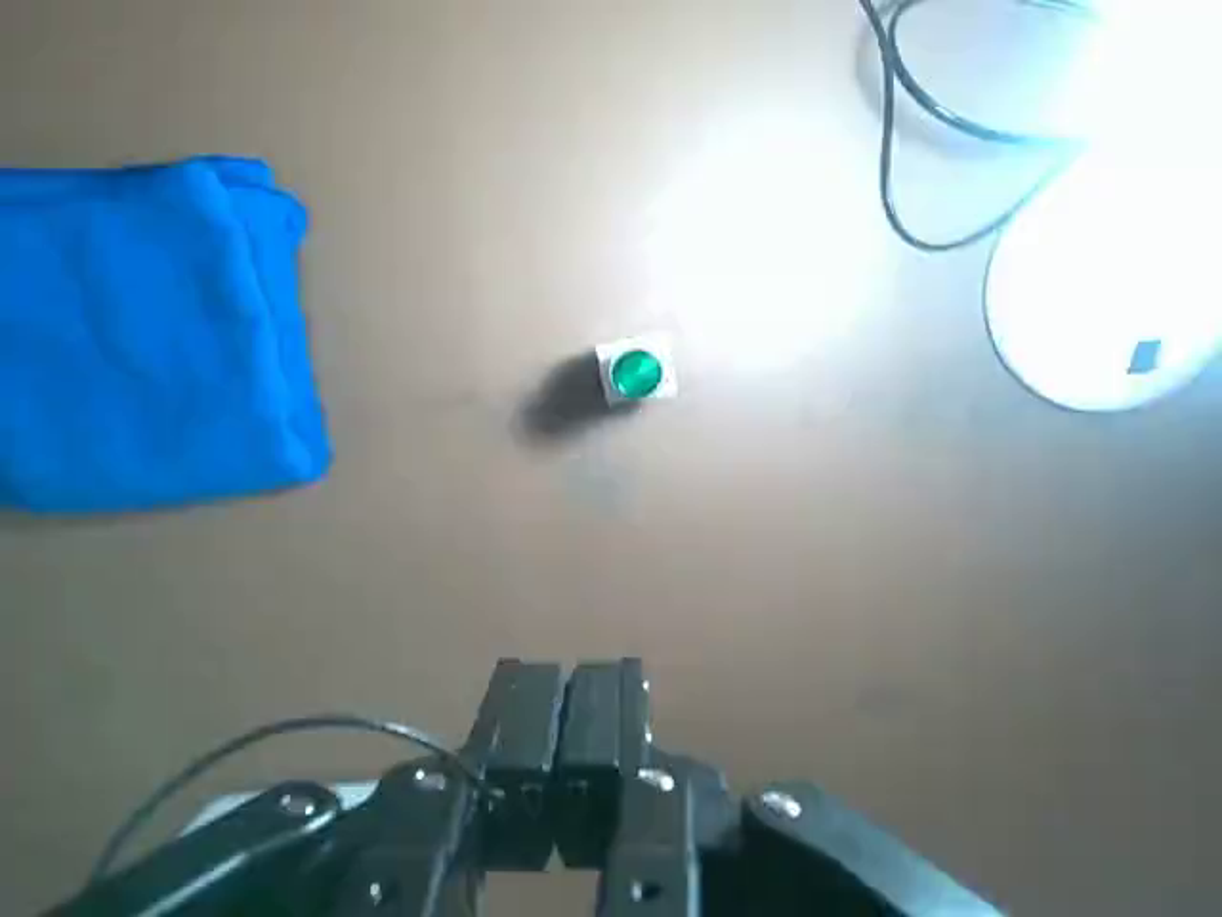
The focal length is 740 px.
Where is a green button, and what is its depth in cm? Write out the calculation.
Location: (638, 371)
Edges: (611, 374), (661, 374)
Size in the image = 661 − 611 = 50 px
Real size ≈ 2.3 cm
Depth = focal length × real size / size in the image = 740 × 2.3 / 50 = 34.0 cm
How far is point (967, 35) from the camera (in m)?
0.389
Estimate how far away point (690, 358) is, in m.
0.421
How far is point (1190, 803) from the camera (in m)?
0.478
